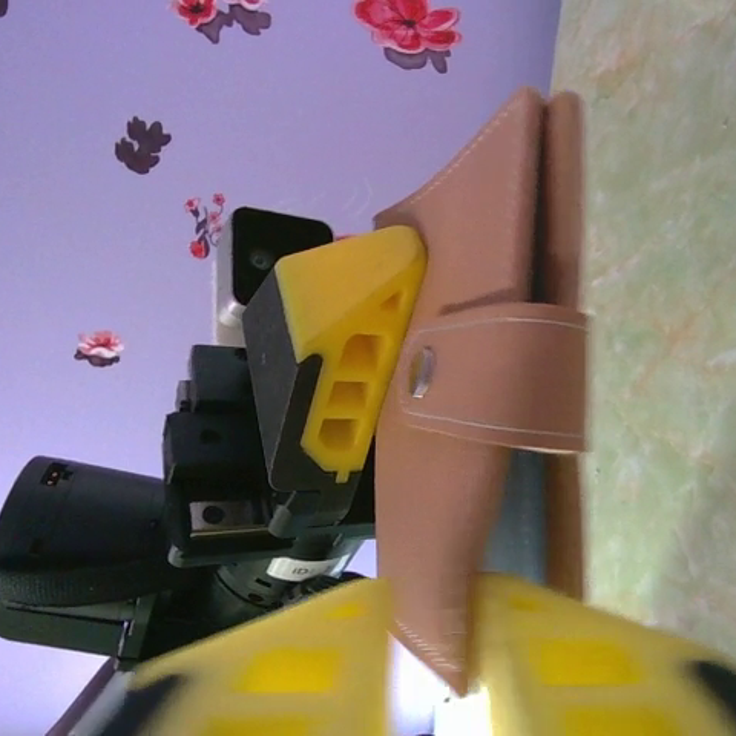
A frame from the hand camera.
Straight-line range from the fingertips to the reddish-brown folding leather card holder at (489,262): 5.5 cm.
